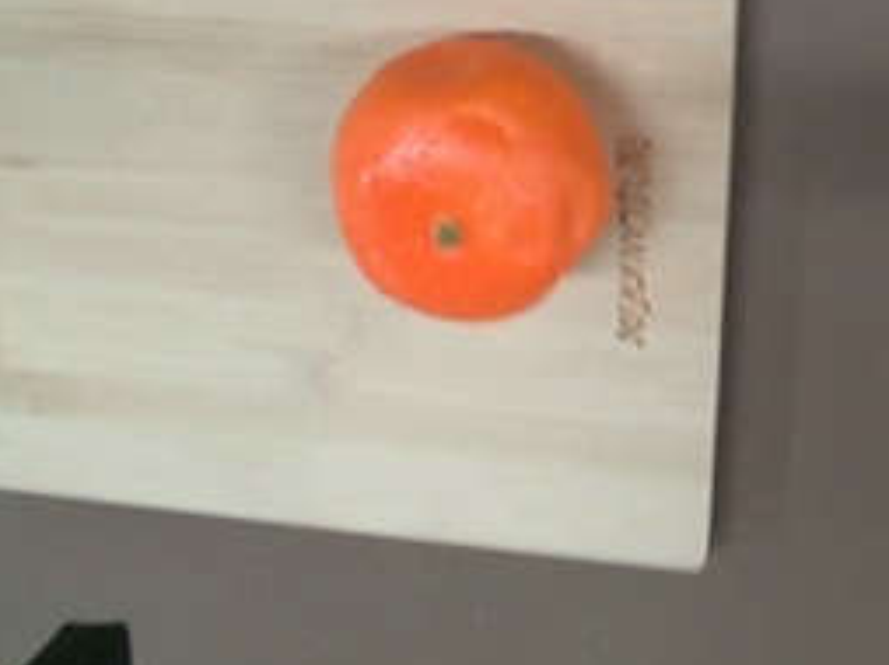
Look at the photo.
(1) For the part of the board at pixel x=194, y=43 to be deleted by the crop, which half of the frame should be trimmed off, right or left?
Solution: Left
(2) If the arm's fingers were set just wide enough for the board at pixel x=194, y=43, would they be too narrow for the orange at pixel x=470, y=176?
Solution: No
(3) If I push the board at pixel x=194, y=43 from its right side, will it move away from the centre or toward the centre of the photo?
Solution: Away from the centre
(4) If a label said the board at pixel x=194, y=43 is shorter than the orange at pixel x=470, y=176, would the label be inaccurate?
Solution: Yes
